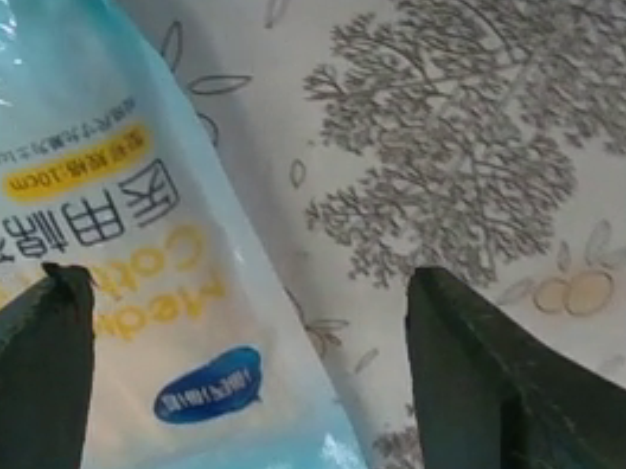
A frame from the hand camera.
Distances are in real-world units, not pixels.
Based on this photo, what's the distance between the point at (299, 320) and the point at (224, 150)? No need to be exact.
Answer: 4 centimetres
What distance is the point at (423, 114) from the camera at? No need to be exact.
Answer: 19 centimetres
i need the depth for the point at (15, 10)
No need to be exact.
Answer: 15 centimetres
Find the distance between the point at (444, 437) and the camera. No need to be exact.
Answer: 12 centimetres
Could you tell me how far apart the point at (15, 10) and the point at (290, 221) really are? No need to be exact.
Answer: 7 centimetres
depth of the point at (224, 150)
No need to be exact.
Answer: 19 centimetres
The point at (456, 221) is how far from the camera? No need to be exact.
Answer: 20 centimetres
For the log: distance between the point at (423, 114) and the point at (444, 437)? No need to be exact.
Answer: 8 centimetres
